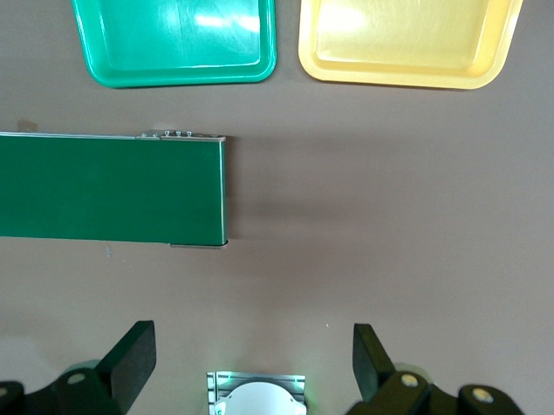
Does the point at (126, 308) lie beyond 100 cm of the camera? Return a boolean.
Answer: false
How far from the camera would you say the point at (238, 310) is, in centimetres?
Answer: 61.7
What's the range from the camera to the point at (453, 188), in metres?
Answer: 0.518
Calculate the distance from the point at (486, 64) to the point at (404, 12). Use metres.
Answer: 0.128
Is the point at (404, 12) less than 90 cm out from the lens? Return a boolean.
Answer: true
